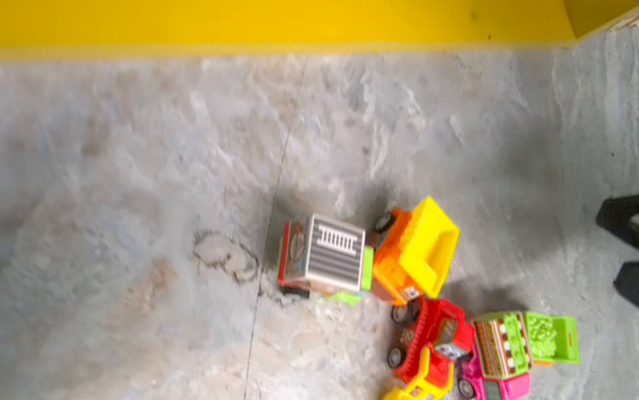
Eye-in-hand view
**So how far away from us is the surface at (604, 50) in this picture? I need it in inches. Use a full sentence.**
In camera coordinates, the surface at (604, 50) has a depth of 16.5 inches.

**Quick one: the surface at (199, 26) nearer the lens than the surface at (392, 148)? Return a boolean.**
true

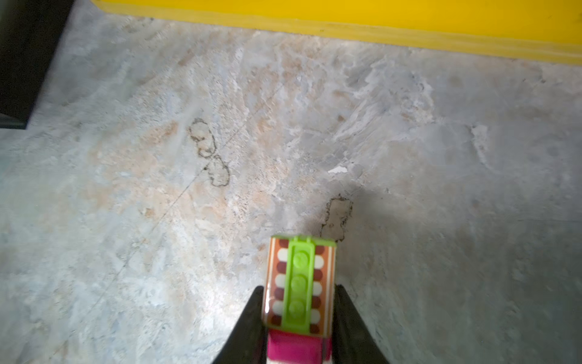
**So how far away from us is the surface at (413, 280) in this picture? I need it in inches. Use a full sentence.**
In camera coordinates, the surface at (413, 280) has a depth of 4.3 inches.

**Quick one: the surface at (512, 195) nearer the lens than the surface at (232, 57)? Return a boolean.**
true

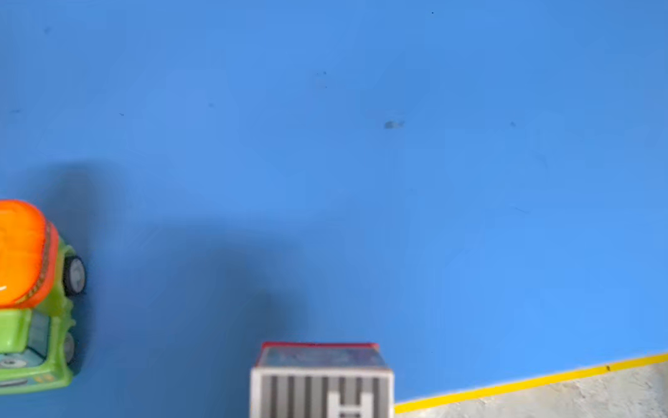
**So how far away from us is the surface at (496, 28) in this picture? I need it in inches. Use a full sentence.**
In camera coordinates, the surface at (496, 28) has a depth of 8.9 inches.

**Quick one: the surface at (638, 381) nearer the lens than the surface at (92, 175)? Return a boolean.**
false

